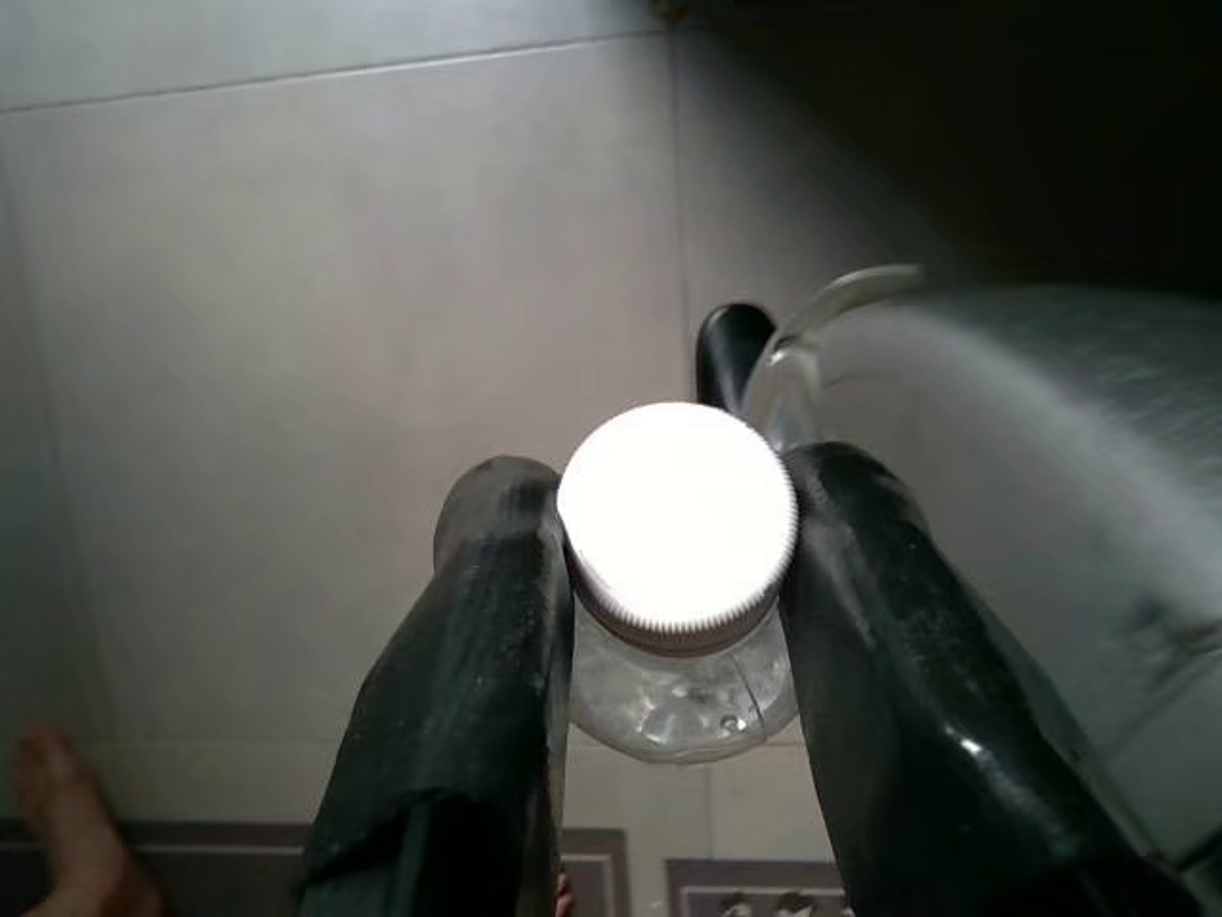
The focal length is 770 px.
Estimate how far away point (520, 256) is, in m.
0.61
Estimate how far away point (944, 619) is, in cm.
6.2
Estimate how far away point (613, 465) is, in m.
0.09
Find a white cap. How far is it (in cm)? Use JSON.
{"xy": [676, 505], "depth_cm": 8.7}
